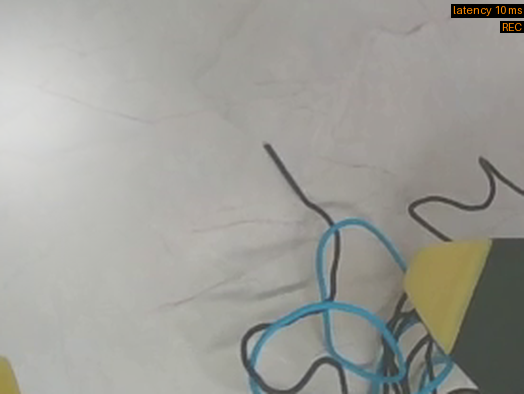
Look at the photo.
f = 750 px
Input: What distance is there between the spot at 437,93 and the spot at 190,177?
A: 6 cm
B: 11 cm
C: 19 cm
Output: B
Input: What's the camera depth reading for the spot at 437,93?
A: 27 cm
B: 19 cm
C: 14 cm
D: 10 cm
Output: A
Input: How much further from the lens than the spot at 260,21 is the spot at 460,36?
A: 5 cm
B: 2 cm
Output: A
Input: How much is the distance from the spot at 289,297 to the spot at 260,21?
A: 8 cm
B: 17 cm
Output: A
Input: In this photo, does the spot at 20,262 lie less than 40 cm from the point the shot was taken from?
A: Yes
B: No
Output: A
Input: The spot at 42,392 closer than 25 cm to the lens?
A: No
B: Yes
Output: B
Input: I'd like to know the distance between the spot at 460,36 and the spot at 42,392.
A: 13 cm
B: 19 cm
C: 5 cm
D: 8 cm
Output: B
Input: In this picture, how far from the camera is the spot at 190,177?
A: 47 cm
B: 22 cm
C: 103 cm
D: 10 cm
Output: B
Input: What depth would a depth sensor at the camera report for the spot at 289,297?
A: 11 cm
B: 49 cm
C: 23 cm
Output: C
